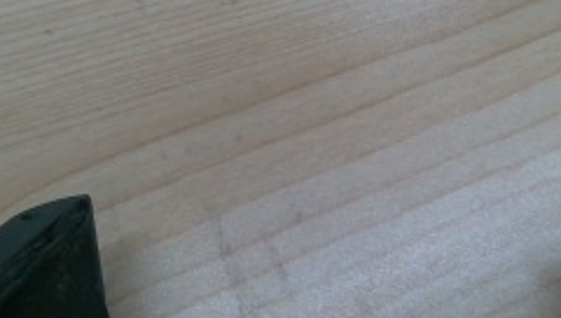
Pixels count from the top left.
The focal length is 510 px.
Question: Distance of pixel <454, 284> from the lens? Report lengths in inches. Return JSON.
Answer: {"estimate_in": 3.8}

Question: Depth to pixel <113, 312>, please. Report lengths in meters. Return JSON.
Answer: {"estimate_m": 0.095}

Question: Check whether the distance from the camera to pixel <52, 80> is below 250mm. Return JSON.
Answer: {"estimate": true}

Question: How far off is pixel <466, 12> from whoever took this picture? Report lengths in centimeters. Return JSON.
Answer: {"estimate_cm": 12.9}

